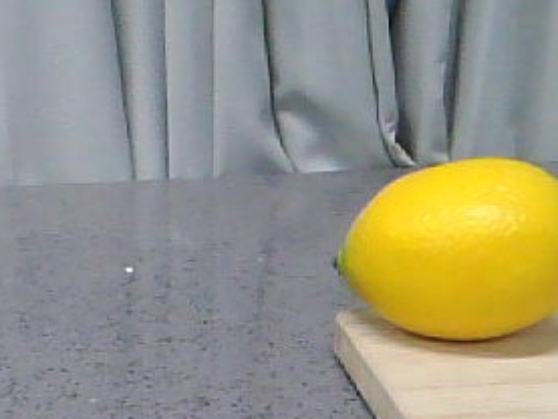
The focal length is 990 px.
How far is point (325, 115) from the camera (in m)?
0.710
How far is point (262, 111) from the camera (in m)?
0.703
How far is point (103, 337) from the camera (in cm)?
43.5
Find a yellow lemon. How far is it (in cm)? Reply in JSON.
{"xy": [470, 248], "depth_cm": 33.9}
